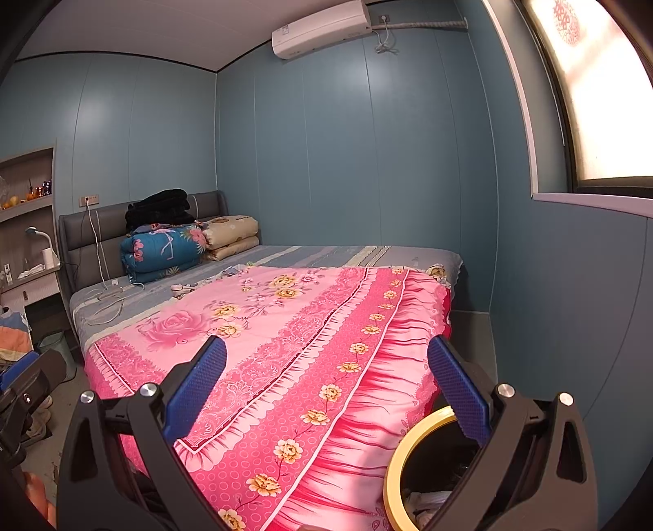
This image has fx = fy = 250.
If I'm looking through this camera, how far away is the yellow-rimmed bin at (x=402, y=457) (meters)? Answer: 0.25
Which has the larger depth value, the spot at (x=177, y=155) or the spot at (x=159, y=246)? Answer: spot at (x=177, y=155)
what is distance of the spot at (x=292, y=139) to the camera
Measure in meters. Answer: 2.01
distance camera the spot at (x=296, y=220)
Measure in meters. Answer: 2.20
